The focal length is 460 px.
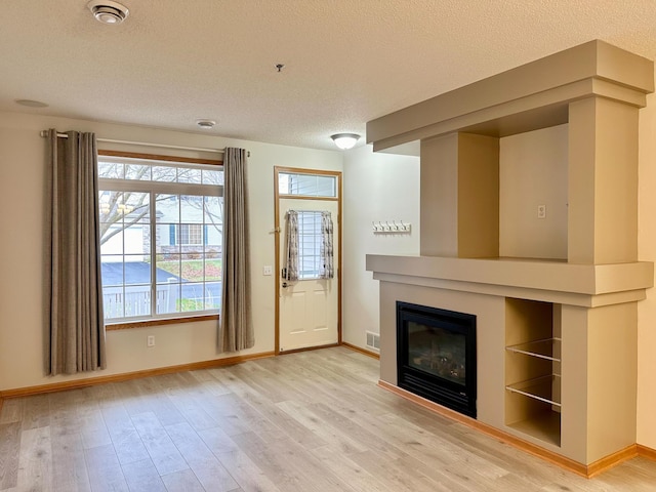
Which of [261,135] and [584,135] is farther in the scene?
[261,135]

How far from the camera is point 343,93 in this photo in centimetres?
361

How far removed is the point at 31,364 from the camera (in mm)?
4285

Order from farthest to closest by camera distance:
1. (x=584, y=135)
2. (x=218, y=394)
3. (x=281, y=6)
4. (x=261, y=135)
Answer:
1. (x=261, y=135)
2. (x=218, y=394)
3. (x=584, y=135)
4. (x=281, y=6)

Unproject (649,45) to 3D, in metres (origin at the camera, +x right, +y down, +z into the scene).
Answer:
(1.86, -1.16, 2.67)

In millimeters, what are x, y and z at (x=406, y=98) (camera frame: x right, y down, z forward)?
(635, -1192, 3752)

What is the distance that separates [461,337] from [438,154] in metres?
1.53

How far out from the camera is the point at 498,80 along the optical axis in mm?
3162

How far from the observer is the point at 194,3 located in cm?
221

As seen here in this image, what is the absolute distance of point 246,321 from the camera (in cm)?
527

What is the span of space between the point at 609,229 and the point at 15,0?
3.41 m

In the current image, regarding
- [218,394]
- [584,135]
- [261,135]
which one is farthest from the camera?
[261,135]

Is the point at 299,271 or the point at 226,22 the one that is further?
the point at 299,271

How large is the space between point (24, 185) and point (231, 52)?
2.70m

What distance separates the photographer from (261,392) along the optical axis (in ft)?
14.1

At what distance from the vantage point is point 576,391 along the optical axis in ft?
9.24

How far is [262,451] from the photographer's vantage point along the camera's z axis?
10.2 ft

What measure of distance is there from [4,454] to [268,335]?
9.51 feet

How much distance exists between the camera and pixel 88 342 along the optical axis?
14.5 feet

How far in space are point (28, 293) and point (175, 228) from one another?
1490 millimetres

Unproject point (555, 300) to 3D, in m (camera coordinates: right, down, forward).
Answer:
(1.41, 0.34, 2.87)

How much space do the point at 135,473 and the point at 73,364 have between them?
78.1 inches

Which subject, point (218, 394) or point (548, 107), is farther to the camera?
point (218, 394)
